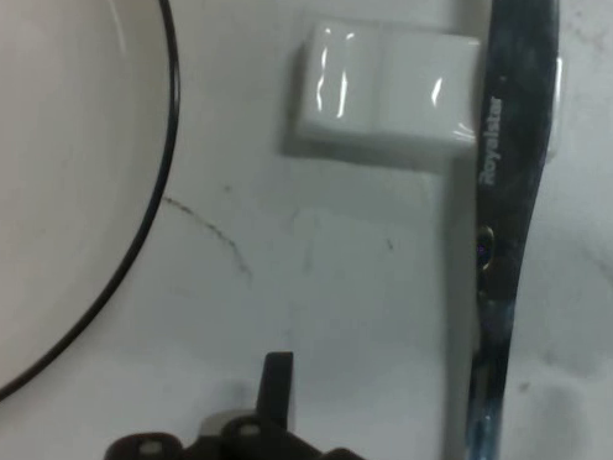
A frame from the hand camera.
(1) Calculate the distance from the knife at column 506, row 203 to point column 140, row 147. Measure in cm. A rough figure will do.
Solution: The distance from the knife at column 506, row 203 to point column 140, row 147 is 10 cm.
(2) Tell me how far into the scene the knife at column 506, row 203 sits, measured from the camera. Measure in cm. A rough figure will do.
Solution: Seen from the camera, the knife at column 506, row 203 lies at a depth of 20 cm.
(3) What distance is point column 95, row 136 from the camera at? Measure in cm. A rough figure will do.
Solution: Looking through the camera, point column 95, row 136 is about 21 cm away.
